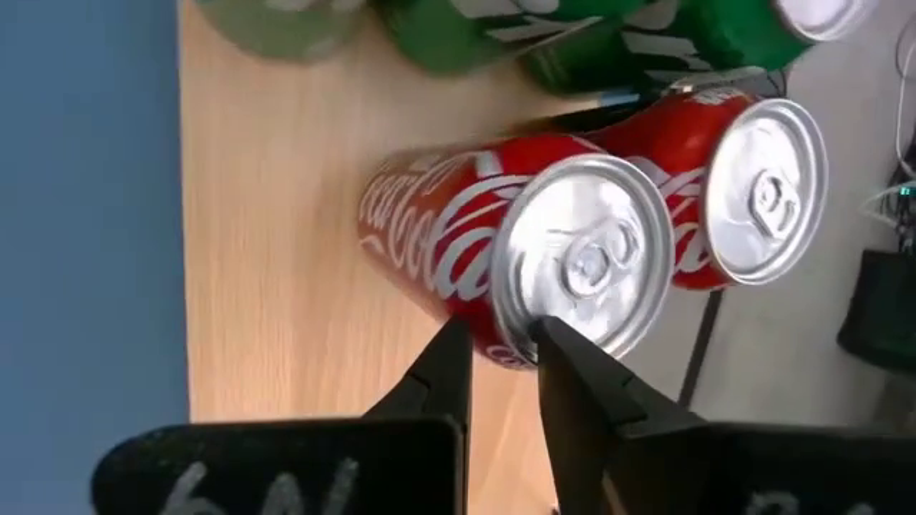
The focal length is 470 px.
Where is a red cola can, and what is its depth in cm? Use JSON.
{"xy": [726, 148], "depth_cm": 12.4}
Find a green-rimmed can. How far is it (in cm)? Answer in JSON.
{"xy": [452, 35], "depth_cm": 15.7}
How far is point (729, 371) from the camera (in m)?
1.72
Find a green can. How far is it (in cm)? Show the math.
Position in the image: (284, 29)
Edges: (218, 30), (354, 30)
Apparent size = 354 - 218 = 136 px
Physical size ≈ 5.1 cm
Distance = focal length × physical size / apparent size = 470 × 5.1 / 136 = 17.6 cm
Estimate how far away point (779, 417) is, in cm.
190.5
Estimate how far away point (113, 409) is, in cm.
21.2
